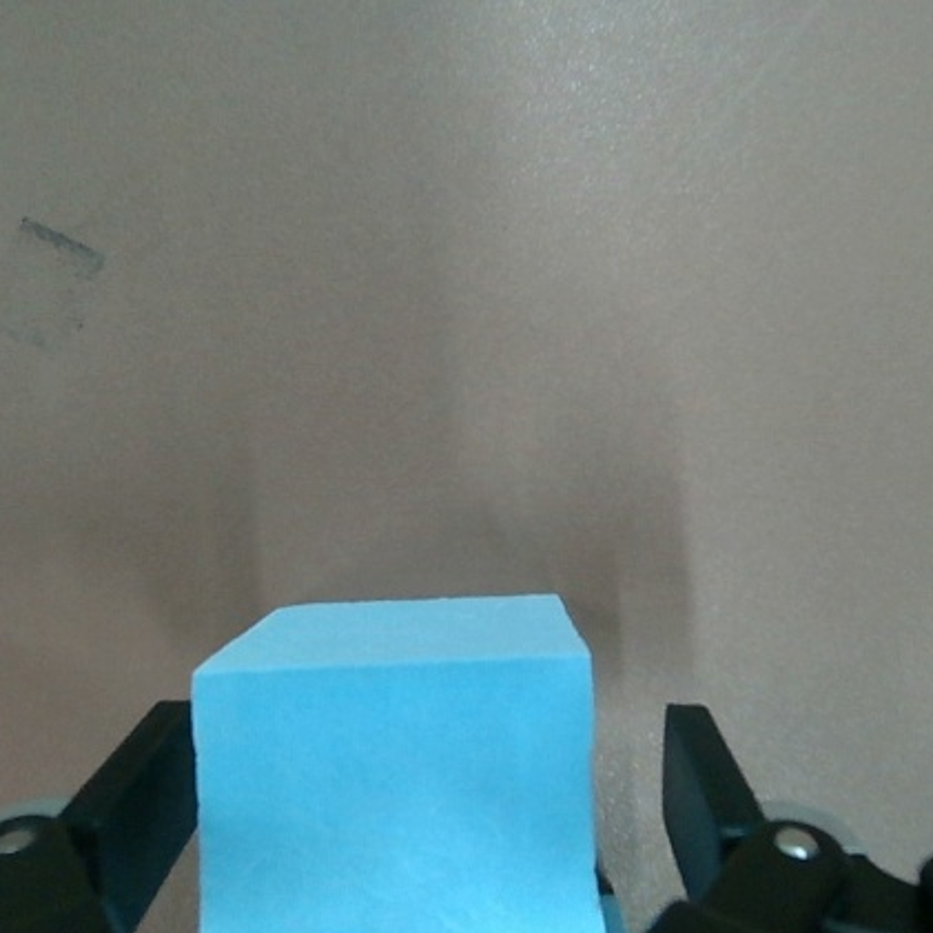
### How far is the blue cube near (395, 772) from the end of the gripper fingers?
About 2.0 inches from the blue cube near (395, 772).

